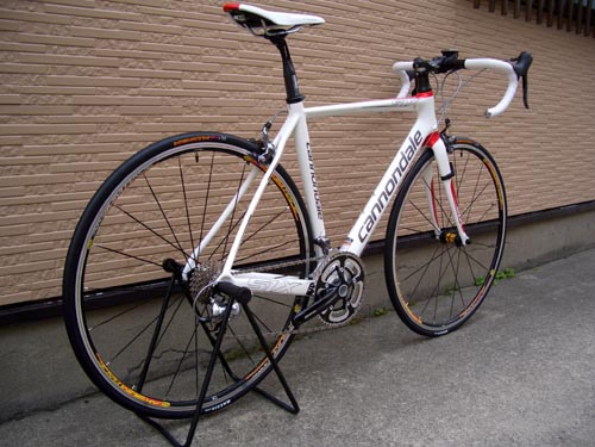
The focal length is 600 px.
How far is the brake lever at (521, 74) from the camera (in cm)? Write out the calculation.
Edges: (513, 58), (528, 108)
Physical size: about 15.8 cm
Apparent size = sqrt((528 - 513)^2 + (108 - 58)^2) = 52 px
Distance = focal length * physical size / apparent size = 600 * 15.8 / 52 = 182.3 cm
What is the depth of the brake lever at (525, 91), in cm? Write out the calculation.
Edges: (525, 74), (526, 109)
Physical size: about 10.7 cm
Apparent size = sqrt((526 - 525)^2 + (109 - 74)^2) = 35 px
Distance = focal length * physical size / apparent size = 600 * 10.7 / 35 = 183.4 cm
